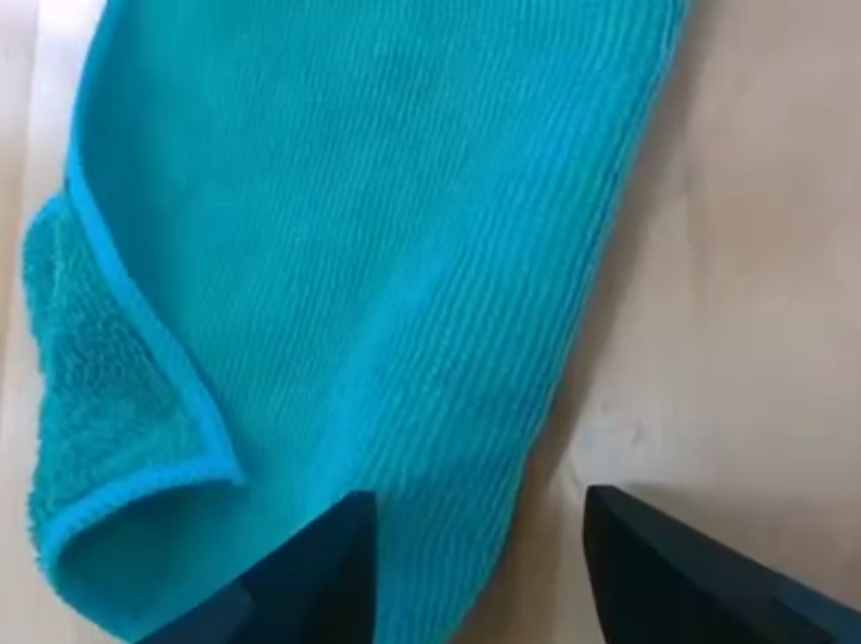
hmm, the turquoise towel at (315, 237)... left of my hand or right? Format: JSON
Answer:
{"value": "left"}
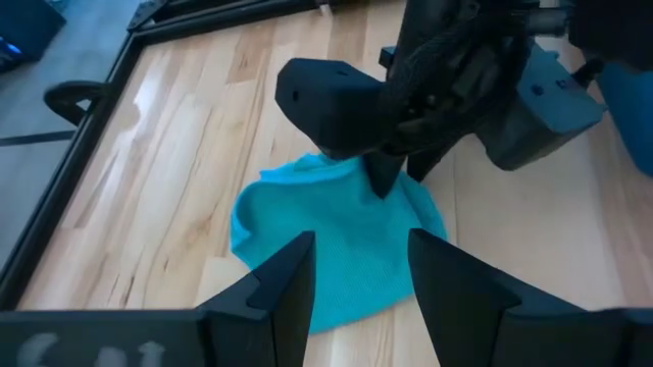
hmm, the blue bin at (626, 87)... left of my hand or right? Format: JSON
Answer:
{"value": "right"}
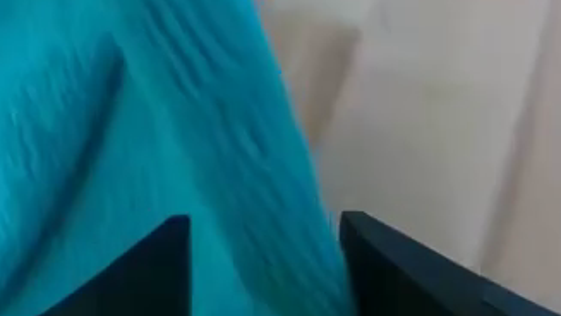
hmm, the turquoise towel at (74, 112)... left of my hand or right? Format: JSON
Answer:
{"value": "left"}
